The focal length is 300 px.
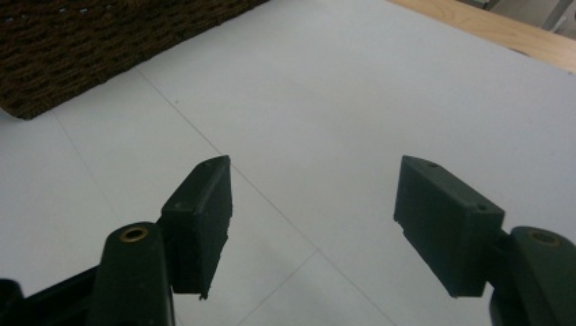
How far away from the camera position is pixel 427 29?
1.106 feet

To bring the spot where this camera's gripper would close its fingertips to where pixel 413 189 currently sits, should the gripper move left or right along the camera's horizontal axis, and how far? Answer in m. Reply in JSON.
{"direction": "right", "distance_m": 0.031}

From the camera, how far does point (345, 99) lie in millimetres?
279

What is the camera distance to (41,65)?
10.58 inches

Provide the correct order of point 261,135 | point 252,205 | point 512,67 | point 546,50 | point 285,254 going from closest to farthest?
point 285,254 → point 252,205 → point 261,135 → point 512,67 → point 546,50

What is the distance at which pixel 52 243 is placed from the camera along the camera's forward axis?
0.695 feet

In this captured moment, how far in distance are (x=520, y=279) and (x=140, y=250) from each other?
78 mm

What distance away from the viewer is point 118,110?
288mm

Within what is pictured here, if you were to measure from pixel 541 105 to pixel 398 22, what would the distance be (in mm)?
173

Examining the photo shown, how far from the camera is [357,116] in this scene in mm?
266

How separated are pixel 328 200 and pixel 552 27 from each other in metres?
1.699

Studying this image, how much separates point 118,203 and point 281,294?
0.144m

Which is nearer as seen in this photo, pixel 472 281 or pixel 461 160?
pixel 472 281

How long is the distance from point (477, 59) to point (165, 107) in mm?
319

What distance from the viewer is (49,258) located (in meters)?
0.205

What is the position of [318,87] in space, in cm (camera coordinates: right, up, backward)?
(3.1, 7.4, -29.1)

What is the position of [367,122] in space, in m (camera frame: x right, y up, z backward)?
(0.071, 0.035, -0.261)

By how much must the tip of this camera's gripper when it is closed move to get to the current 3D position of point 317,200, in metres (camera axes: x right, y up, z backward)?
(0.013, -0.022, -0.107)

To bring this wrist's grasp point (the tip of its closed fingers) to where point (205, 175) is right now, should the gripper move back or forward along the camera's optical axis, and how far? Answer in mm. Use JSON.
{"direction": "back", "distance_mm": 24}

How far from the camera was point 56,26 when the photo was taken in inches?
10.25

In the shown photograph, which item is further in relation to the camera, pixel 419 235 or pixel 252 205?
pixel 252 205

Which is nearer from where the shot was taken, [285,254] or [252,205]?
[285,254]

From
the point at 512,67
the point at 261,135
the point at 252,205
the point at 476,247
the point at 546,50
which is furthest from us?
the point at 546,50

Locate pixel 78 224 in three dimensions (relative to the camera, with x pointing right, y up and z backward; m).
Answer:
(-0.157, -0.047, -0.220)

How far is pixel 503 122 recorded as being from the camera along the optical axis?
0.825 ft

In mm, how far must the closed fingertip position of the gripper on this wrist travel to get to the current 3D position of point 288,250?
102

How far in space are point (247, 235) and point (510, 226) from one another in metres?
0.179
